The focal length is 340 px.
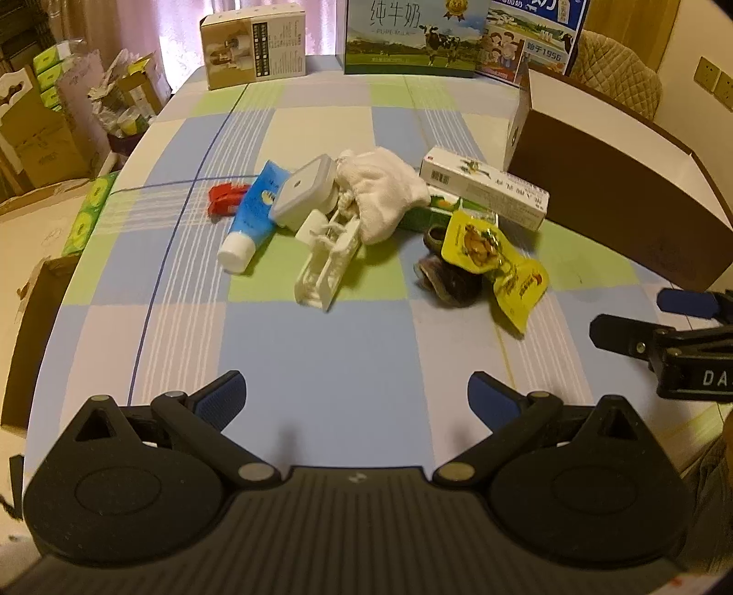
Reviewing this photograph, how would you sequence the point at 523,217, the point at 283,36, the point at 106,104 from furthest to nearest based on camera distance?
the point at 106,104 → the point at 283,36 → the point at 523,217

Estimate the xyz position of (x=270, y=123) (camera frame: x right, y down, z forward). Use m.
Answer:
(-0.122, -0.238, 0.431)

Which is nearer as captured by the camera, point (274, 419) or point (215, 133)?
point (274, 419)

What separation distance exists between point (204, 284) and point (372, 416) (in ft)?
0.581

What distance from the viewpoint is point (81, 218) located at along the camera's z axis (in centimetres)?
56.3

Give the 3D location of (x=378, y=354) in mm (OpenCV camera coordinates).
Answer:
(15, 46, 247)

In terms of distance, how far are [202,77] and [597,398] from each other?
31.63 inches

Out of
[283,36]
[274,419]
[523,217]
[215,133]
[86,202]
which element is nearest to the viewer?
[274,419]

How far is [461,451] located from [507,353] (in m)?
0.089

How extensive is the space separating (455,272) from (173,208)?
29.7cm

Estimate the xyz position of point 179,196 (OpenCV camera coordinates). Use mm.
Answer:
(-202, -108, 340)

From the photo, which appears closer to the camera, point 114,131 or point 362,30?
point 362,30

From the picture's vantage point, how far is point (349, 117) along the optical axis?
1.464 ft

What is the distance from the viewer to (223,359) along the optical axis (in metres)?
0.237

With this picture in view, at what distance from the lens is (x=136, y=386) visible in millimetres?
217

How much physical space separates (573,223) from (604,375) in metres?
0.183

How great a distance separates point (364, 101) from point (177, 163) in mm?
297

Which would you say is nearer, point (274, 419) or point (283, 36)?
point (274, 419)

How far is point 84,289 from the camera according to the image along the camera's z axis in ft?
0.859

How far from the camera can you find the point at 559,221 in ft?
1.118

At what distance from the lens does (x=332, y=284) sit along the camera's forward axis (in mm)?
268

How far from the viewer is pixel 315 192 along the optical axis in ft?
0.885

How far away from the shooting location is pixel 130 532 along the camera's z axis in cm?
3.6
